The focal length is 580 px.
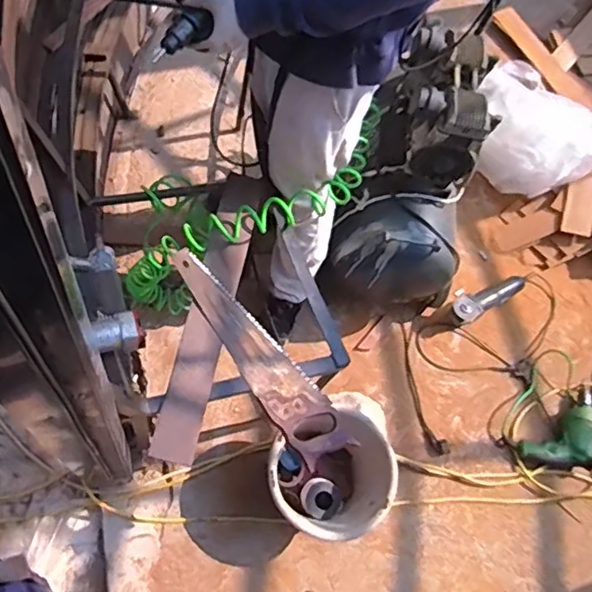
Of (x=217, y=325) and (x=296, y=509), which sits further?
(x=296, y=509)

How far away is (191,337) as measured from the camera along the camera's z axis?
1038mm

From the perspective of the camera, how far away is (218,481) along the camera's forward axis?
4.461 feet

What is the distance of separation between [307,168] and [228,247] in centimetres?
21.1

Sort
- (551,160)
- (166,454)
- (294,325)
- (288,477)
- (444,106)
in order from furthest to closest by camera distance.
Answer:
(551,160), (294,325), (288,477), (444,106), (166,454)

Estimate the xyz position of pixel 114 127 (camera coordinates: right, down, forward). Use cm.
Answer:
(-54.6, -50.0, 168.2)

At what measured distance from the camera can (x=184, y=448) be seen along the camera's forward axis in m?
0.978

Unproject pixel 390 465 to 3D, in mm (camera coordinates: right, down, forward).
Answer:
(191, 360, 1274)

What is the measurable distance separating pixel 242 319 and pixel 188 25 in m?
0.504

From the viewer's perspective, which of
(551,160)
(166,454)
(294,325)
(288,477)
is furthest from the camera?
(551,160)

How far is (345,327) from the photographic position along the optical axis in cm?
162.6

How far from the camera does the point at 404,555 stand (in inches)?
55.17

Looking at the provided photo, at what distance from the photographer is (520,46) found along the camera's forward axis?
7.035 feet

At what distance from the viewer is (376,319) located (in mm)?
1610

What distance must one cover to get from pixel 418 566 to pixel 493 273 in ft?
2.692

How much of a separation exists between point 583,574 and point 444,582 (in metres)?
0.351

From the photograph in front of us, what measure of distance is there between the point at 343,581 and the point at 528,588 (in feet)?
1.406

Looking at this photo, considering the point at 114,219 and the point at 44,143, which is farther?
the point at 114,219

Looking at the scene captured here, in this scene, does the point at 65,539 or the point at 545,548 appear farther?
the point at 545,548

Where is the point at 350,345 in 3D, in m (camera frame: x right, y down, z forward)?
(0.135, 0.133, 1.589)

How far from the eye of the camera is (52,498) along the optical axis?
1285 mm

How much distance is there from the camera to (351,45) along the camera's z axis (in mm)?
938

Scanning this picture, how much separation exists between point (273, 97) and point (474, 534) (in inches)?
43.43
